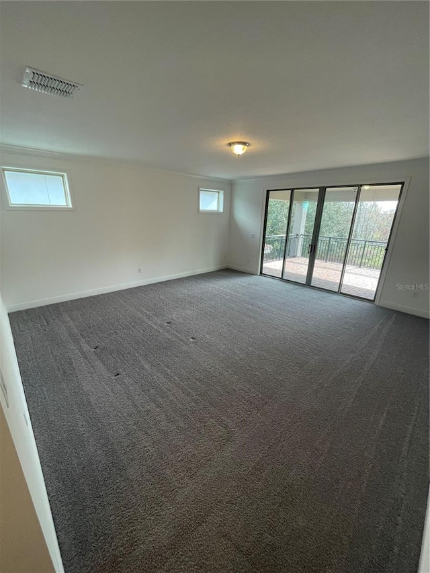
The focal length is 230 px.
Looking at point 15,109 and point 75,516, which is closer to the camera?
point 75,516

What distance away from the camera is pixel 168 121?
7.45 ft

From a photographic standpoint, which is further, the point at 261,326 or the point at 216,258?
the point at 216,258

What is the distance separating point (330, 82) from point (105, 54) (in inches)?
56.6

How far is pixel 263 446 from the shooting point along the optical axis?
170cm

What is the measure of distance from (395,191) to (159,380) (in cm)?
489

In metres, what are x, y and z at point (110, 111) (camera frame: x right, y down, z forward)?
(-0.95, -1.59, 2.08)

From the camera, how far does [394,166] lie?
3.83 meters

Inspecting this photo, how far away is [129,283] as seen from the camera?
16.5 feet

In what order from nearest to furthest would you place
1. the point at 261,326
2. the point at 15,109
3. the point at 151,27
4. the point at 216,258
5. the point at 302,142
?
the point at 151,27, the point at 15,109, the point at 302,142, the point at 261,326, the point at 216,258

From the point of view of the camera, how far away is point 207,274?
6246 mm

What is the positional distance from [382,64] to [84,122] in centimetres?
255

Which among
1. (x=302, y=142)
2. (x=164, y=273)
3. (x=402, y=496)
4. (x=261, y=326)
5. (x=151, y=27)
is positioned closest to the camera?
(x=151, y=27)

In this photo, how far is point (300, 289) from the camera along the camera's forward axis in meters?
5.19

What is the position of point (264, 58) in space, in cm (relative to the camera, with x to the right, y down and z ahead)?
(29, -133, 132)

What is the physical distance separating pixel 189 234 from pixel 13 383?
194 inches

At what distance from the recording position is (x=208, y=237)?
6223 mm

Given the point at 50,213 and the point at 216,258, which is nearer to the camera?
the point at 50,213

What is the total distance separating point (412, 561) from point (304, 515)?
0.52 m

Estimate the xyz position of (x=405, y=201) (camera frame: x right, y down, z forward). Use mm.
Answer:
(3212, -1427, 3844)

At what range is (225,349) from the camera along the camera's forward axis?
2883 millimetres

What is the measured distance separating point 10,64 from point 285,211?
5080 millimetres

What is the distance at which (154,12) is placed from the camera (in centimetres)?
103
